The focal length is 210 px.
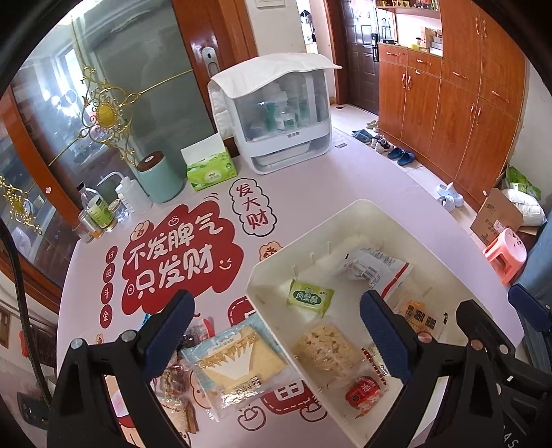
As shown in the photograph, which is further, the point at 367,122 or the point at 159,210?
the point at 367,122

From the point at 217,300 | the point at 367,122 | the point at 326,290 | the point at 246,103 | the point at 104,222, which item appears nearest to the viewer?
the point at 326,290

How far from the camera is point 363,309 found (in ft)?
0.35

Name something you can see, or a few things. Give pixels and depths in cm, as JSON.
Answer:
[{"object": "bin", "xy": [262, 276], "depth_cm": 30.8}, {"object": "pink tabletop", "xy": [310, 186], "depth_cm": 50.2}, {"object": "puffed rice bar", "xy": [325, 348], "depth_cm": 24.8}, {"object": "pale blue cracker pack", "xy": [238, 365], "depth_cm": 25.4}, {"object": "green packet", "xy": [310, 297], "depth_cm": 31.5}]

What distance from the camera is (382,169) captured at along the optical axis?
499 mm

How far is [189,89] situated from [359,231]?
1.951 ft

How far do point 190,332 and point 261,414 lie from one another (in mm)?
187

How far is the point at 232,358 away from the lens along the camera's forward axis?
0.865 ft

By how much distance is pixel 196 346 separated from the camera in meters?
0.29

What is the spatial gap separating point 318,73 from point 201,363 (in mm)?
630

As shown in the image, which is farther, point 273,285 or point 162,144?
point 162,144

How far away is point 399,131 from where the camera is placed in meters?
1.62

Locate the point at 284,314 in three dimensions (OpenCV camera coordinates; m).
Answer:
(0.016, 0.127, 0.318)

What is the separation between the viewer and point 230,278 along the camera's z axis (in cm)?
38.4

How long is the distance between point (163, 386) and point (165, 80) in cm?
72.1

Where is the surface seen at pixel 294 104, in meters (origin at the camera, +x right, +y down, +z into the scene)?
(0.048, -0.313, 0.447)

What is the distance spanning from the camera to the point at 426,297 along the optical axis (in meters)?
0.28

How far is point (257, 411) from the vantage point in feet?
0.75
